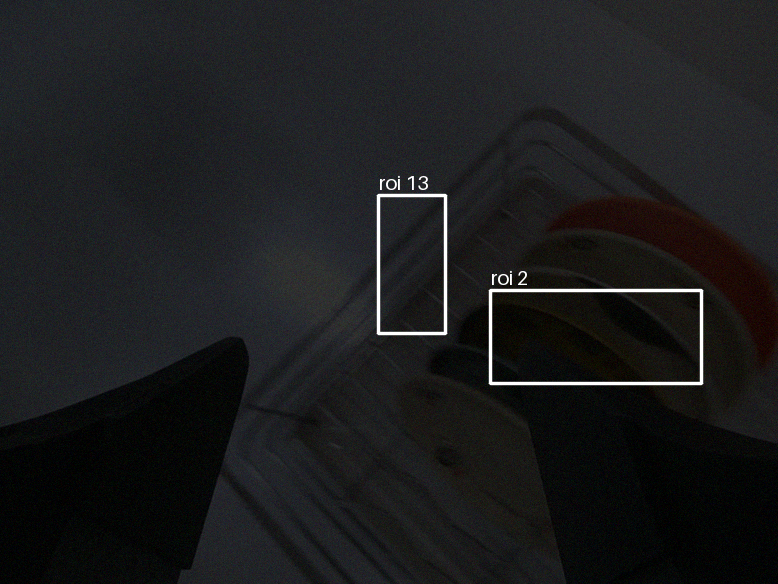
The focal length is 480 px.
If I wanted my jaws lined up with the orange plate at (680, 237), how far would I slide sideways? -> right 15.0 cm
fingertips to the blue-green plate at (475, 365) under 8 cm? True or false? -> false
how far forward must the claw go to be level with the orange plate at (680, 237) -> about 9.8 cm
